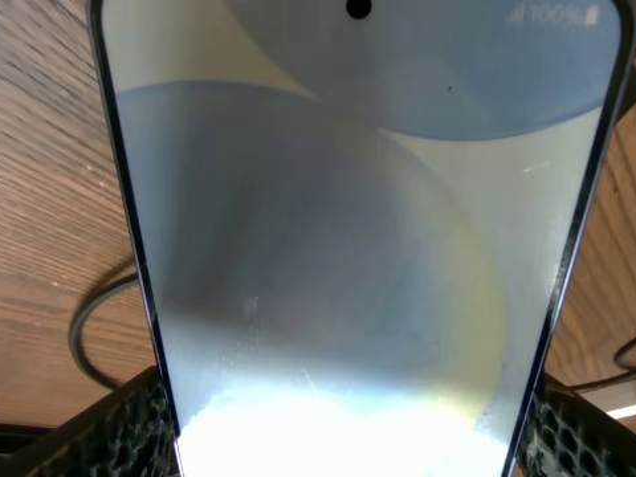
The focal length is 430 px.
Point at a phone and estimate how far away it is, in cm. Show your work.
Location: (361, 138)
Edge pixels: (131, 237), (579, 237)
Span in the image = 579 - 131 = 448 px
True span ≈ 7.5 cm
Distance from the camera = focal length · true span / span in the image = 430 · 7.5 / 448 = 7.2 cm
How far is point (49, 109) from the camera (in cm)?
10.6
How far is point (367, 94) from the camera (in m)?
0.063
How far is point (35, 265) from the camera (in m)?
0.157
